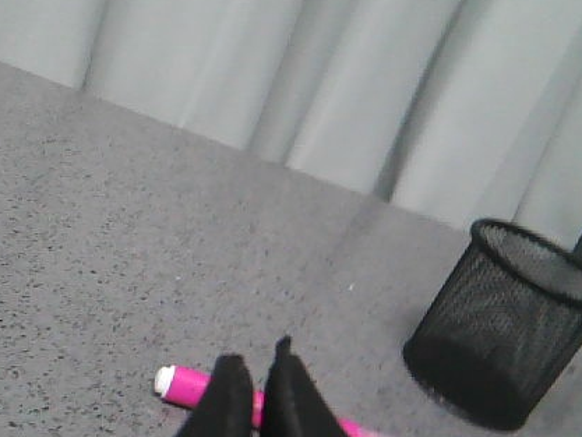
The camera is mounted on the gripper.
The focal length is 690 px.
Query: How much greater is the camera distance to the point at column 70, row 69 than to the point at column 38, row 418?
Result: 31 cm
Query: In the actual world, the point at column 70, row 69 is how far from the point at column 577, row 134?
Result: 50 cm
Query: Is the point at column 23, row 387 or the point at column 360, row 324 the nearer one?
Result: the point at column 23, row 387
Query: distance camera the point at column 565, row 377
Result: 51 cm
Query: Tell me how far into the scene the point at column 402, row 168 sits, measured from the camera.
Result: 69 cm
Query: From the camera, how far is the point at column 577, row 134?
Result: 71 cm
